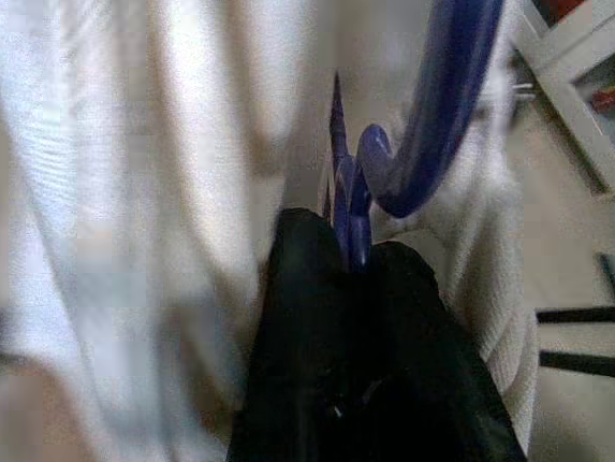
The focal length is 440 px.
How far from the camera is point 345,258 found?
0.07 m

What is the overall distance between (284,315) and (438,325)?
23 millimetres

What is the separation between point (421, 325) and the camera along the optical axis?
0.206 feet

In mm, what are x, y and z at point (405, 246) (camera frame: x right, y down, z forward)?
(17, 3, 76)

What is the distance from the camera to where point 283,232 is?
0.07 m

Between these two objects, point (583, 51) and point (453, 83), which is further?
point (583, 51)

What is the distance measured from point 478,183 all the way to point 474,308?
0.02 metres

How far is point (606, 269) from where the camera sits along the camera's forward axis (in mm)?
978

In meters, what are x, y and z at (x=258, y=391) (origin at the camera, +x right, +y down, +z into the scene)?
(-0.006, 0.021, 0.057)

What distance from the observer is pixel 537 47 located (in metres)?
0.95

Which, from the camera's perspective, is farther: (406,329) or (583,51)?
(583,51)

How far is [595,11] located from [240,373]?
1.08 meters

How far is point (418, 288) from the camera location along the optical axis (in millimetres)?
68

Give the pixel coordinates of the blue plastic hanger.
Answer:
[425,126]

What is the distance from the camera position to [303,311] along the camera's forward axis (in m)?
0.06

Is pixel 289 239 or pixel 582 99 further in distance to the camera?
pixel 582 99

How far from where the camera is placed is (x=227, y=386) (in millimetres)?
63

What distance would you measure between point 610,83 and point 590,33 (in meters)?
0.12
